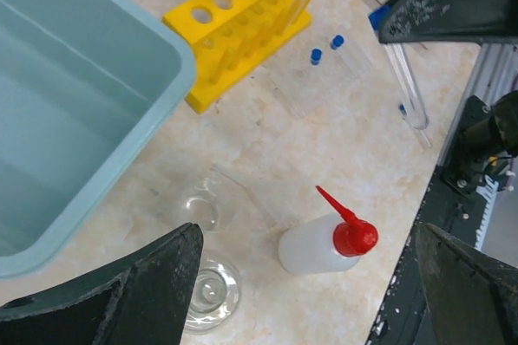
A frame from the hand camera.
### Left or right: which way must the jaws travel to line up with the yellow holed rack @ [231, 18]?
That's left.

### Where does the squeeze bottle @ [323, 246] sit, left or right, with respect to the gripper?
Going by the photo, right.

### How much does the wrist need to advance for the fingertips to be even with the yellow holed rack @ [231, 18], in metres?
It's 0.31 m.

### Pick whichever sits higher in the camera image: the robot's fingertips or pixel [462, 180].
Pixel [462, 180] is higher in the camera image.

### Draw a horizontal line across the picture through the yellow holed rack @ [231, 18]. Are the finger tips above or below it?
The finger tips appear below the yellow holed rack @ [231, 18] in the picture.

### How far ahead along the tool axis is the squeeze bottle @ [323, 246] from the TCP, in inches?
That'd be 4 in.

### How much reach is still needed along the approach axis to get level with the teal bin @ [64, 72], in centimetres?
26 cm from the fingertips.

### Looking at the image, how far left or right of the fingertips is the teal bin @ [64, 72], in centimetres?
Just about 25 cm to the left.

